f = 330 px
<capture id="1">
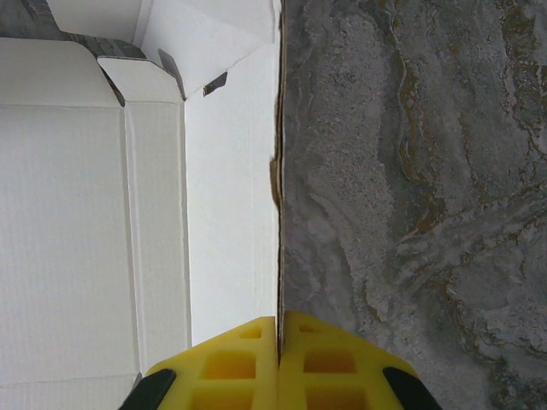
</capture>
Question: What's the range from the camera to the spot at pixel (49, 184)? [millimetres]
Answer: About 207 mm

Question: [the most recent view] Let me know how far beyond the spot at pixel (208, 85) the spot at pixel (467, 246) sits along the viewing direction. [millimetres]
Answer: About 102 mm

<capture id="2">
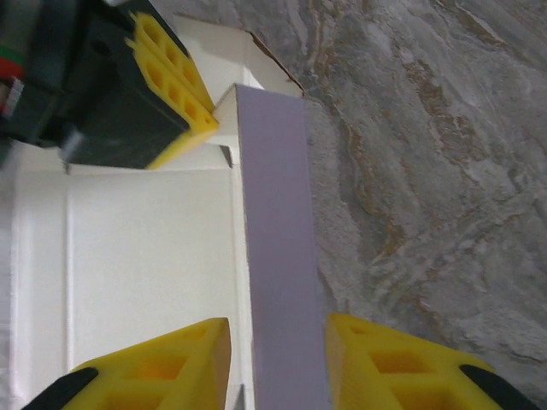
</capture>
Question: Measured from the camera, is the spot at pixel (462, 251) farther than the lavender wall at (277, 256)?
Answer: Yes

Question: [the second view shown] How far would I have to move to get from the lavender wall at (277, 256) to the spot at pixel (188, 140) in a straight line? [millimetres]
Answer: About 64 mm

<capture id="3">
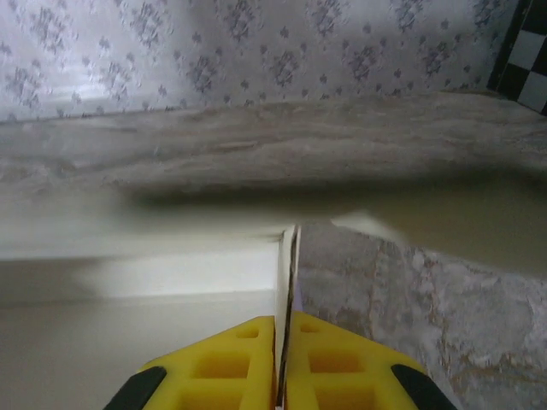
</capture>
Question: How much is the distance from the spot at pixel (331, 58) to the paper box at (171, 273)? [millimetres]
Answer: About 393 mm

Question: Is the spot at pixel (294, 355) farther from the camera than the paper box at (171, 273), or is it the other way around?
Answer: The paper box at (171, 273)

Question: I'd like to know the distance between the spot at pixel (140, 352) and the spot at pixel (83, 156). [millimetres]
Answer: About 255 mm

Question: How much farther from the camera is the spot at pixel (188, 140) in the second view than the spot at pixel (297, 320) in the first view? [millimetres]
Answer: 59 mm

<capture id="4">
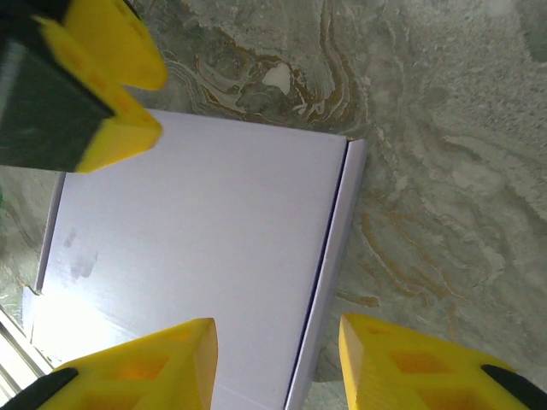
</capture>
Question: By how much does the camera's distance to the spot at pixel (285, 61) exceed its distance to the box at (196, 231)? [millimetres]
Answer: About 29 mm

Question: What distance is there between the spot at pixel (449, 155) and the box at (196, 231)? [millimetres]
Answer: About 146 mm

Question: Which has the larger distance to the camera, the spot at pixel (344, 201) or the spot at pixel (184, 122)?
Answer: The spot at pixel (184, 122)

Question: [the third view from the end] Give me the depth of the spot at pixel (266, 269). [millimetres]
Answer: About 135 mm

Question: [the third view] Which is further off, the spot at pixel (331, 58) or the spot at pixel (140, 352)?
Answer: The spot at pixel (331, 58)

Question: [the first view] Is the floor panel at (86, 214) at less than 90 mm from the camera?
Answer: No

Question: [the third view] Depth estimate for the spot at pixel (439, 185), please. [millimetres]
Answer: About 303 mm

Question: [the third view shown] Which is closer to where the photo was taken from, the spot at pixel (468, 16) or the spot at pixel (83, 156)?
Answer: The spot at pixel (83, 156)

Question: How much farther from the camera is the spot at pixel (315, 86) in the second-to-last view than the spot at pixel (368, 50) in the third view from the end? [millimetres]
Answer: 166 mm

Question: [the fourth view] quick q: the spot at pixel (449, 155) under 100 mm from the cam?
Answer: No

